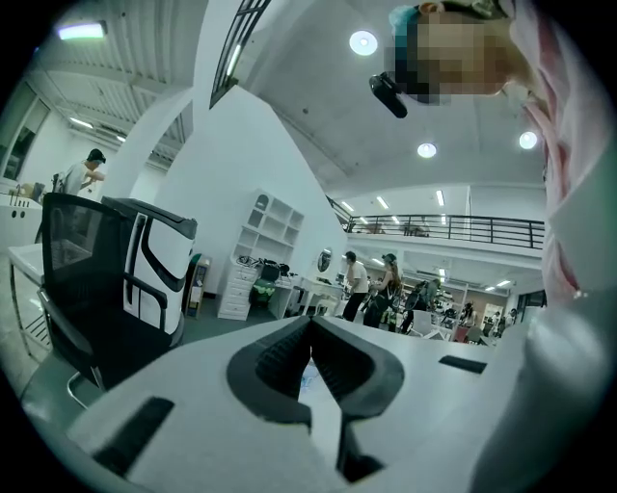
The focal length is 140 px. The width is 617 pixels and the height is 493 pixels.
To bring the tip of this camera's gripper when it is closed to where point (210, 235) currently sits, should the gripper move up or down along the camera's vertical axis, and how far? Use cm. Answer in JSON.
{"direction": "up", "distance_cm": 20.2}

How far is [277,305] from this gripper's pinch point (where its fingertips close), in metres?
2.482

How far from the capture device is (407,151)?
13.532 feet

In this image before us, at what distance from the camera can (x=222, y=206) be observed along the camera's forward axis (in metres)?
1.926

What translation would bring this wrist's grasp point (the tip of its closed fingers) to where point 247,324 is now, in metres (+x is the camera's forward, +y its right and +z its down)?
(1.594, -0.806, 0.988)

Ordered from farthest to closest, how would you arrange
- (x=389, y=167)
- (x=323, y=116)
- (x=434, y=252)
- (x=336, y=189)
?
(x=336, y=189) → (x=389, y=167) → (x=323, y=116) → (x=434, y=252)

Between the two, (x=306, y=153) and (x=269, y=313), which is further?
(x=306, y=153)

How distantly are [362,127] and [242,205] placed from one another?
4969 mm

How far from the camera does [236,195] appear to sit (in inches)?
79.69

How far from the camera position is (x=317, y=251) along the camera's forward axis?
10.259ft

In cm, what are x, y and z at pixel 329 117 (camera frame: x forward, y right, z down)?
(412.0, 76.2, -453.0)

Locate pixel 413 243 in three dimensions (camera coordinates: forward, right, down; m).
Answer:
(3.797, 3.161, -0.075)

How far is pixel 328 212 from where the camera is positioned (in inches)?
126.39

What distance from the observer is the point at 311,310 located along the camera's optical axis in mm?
2976

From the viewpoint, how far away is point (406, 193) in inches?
209.32

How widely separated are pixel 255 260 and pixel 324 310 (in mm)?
2153

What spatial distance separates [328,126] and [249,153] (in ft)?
13.842

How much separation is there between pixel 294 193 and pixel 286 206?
394 millimetres

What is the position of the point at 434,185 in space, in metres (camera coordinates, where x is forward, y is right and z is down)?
(3.953, 4.484, -2.143)

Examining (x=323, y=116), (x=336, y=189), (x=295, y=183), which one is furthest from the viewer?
(x=336, y=189)

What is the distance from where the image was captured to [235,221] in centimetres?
206.9

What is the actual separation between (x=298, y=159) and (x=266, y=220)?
140.8cm

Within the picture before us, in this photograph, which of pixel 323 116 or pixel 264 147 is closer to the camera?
pixel 264 147

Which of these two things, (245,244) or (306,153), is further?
(306,153)

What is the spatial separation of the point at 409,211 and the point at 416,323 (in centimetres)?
619.8

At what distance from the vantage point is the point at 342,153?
5548 mm

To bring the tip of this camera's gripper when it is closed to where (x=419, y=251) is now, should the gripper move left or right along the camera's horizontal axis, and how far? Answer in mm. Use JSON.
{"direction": "right", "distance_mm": 3250}
